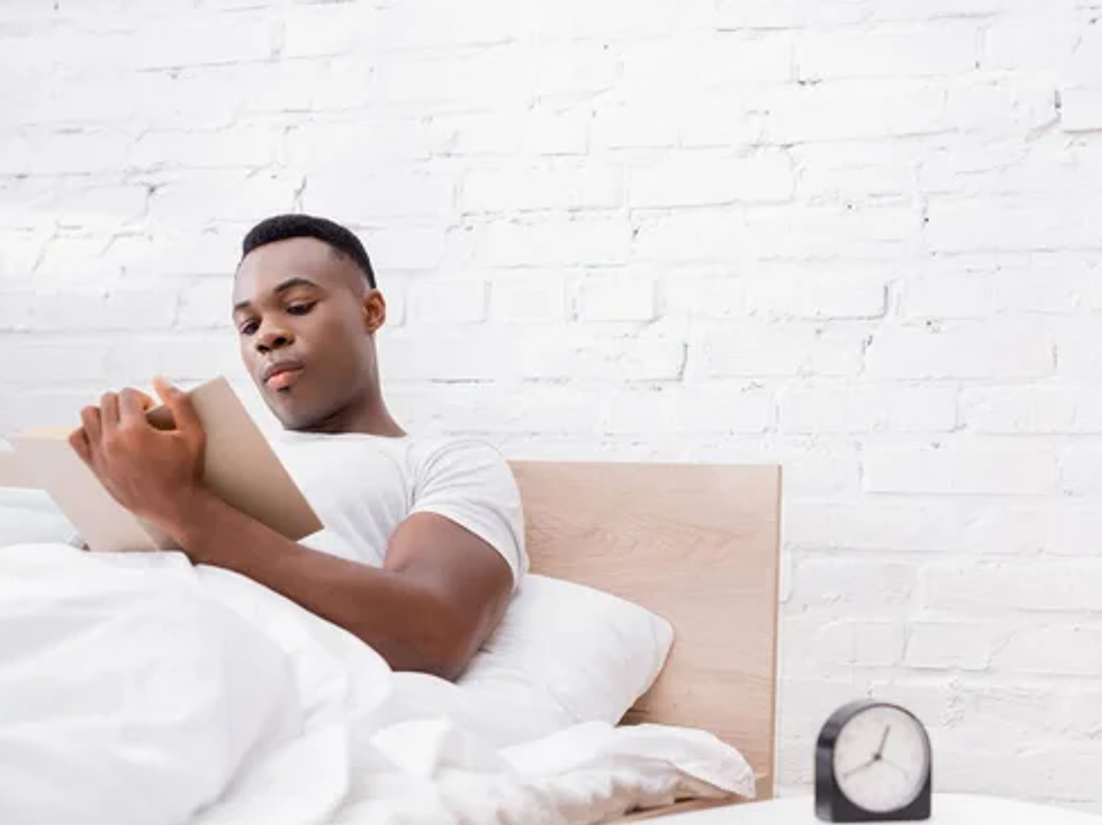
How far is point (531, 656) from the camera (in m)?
1.805
